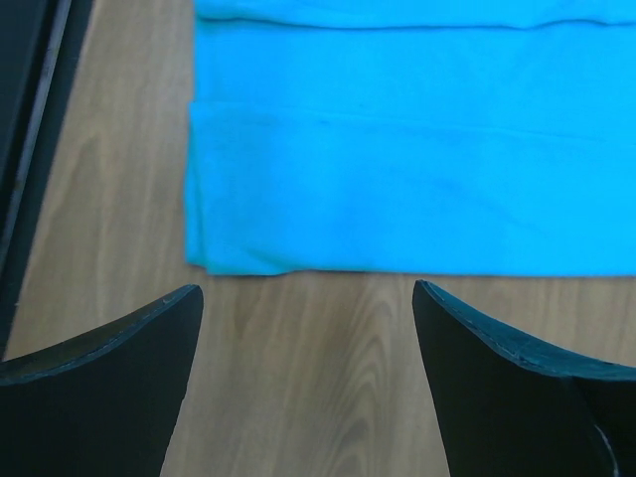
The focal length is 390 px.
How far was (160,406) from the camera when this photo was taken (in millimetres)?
111

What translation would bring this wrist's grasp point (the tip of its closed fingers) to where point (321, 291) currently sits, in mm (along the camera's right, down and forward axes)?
(6, 9, 70)

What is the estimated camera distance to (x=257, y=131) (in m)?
0.214

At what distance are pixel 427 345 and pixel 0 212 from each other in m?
0.218

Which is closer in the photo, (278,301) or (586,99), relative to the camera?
(278,301)

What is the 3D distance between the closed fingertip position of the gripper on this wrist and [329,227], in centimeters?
7.4

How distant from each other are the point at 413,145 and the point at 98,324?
197 millimetres

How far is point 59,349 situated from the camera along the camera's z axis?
0.086 meters

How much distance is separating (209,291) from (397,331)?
0.108 meters

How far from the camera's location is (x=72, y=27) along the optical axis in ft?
0.676

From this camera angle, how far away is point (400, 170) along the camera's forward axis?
22.3 centimetres

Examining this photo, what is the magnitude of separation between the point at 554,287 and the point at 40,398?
0.255 m

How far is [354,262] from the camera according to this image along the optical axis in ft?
0.713

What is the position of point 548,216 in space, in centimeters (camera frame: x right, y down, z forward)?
(13.6, -1.5, 23.3)

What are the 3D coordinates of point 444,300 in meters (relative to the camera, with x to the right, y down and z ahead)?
(0.039, 0.018, 0.121)

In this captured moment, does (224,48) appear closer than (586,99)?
Yes

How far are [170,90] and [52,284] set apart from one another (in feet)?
0.391

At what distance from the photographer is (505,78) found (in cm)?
23.2

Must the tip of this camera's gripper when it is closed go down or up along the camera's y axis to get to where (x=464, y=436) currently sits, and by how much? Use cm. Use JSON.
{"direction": "down", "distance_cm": 3.1}

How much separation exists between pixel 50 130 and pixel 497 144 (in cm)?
24.7

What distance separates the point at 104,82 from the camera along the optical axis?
0.676 ft

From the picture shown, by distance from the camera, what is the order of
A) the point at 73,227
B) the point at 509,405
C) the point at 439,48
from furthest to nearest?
the point at 439,48, the point at 73,227, the point at 509,405

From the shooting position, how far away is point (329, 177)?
0.218 metres

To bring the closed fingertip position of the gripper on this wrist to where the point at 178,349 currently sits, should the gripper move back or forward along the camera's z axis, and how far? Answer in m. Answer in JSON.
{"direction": "back", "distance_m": 0.025}

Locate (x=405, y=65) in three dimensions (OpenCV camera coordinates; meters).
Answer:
(0.049, -0.101, 0.224)

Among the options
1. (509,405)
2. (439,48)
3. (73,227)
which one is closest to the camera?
(509,405)

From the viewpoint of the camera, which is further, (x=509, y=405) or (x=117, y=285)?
(x=117, y=285)
